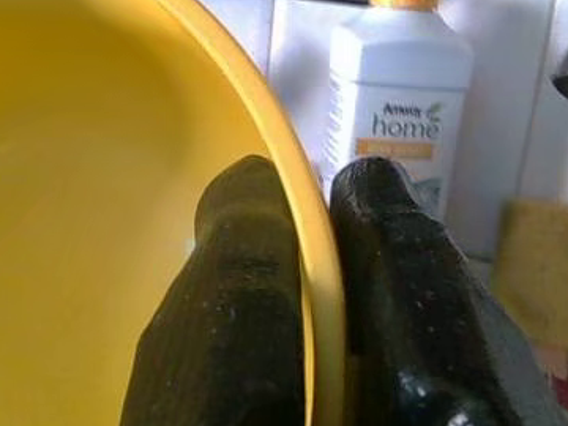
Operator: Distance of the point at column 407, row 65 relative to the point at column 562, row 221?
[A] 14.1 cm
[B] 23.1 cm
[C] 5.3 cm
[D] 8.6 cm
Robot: A
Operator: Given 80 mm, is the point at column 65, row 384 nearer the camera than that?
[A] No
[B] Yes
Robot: A
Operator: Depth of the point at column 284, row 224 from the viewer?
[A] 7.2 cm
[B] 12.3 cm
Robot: A
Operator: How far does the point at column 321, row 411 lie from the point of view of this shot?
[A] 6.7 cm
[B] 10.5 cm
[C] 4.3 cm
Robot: A
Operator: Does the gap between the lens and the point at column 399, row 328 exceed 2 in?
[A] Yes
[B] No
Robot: A
